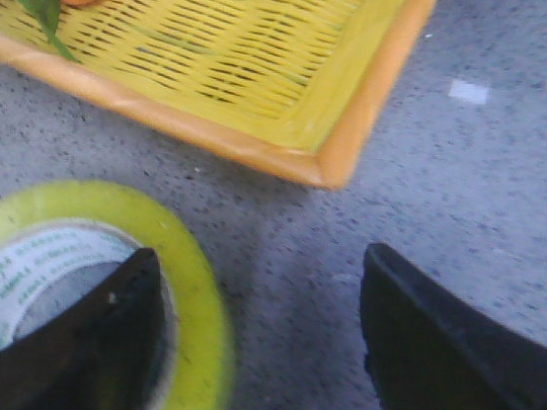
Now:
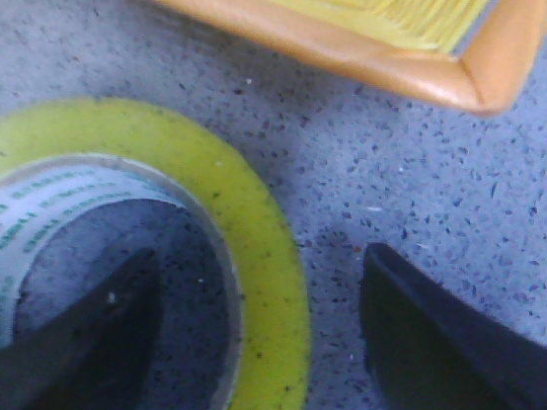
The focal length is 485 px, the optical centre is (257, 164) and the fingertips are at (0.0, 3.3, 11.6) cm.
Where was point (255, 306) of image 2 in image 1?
[188, 328]
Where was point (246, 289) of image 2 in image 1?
[181, 316]
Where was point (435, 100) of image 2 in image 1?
[300, 180]
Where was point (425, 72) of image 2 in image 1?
[293, 162]
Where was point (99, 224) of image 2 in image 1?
[77, 282]
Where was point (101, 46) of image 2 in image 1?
[85, 144]
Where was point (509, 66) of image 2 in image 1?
[340, 158]
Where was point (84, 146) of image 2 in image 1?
[70, 213]
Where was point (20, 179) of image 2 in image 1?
[23, 238]
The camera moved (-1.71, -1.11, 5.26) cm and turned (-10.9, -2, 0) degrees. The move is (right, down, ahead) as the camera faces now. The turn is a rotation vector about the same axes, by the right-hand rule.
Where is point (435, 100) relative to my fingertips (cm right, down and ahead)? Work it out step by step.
Match in image 1: (300, 180)
Lens distortion: small
Corrected for the turn = (300, 180) rotated by (10.9, 2, 0) degrees = (318, 87)
Parallax in x = 318 - 435 = -117 px
Pixels from centre = 318 - 257 = 61 px
Depth = (focal length * move right - pixels from centre * move ahead) / parallax = (485 * (-1.71) - 61 * 5.26) / (-117) = (-829.35 - 320.86) / (-117) = -1150.21 / (-117) = 9.8 cm
Right of the camera = (x - centre x) * depth / focal length = (435 - 257) * 9.8 / 485 = 3.6 cm
Down from the camera = (y - centre y) * depth / focal length = (100 - 164) * 9.8 / 485 = -1.3 cm
Offset = (right, down, depth) - fingertips = (3.6, -1.3, 9.8) - (0.0, 3.3, 11.6) = (3.6, -4.6, -1.8) cm
Between the fingers? no
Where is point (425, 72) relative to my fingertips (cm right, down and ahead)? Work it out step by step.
Match in image 1: (293, 162)
Lens distortion: small
Corrected for the turn = (293, 162) rotated by (10.9, 2, 0) degrees = (311, 68)
Parallax in x = 311 - 425 = -114 px
Pixels from centre = 311 - 257 = 54 px
Depth = (focal length * move right - pixels from centre * move ahead) / parallax = (485 * (-1.71) - 54 * 5.26) / (-114) = (-829.35 - 284.04) / (-114) = -1113.39 / (-114) = 9.8 cm
Right of the camera = (x - centre x) * depth / focal length = (425 - 257) * 9.8 / 485 = 3.4 cm
Down from the camera = (y - centre y) * depth / focal length = (72 - 164) * 9.8 / 485 = -1.9 cm
Offset = (right, down, depth) - fingertips = (3.4, -1.9, 9.8) - (0.0, 3.3, 11.6) = (3.4, -5.2, -1.8) cm
Between the fingers? no
